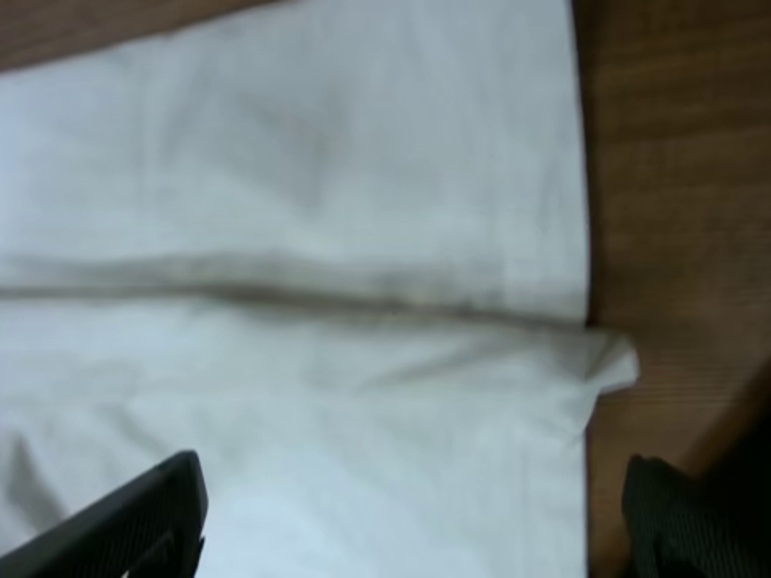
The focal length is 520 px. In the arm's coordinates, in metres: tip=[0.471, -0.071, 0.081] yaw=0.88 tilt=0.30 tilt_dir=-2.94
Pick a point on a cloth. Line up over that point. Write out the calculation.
Cloth: pixel (289, 159)
Spot straight below the gripper: (487, 328)
Gap right in the image ≈ -0.072 m
Gap up in the image ≈ 0.056 m
Image right, in the arm's axes = (cos(yaw), sin(yaw)) = (cos(0.88), sin(0.88)) = (0.637, 0.771)
Image up, in the arm's axes = (-sin(yaw), cos(yaw)) = (-0.771, 0.637)
Move = gap right × image right + gap up × image up = -0.072 × (0.637, 0.771) + 0.056 × (-0.771, 0.637) = (-0.089, -0.020) m
New position = tip + move = (0.471, -0.071) + (-0.089, -0.020) = (0.382, -0.091) m
Distance to move = √((-0.089)² + (-0.020)²) = 0.091 m
Lined up before the move (within 0.02 m)? 0.091 ≥ 0.02, so no
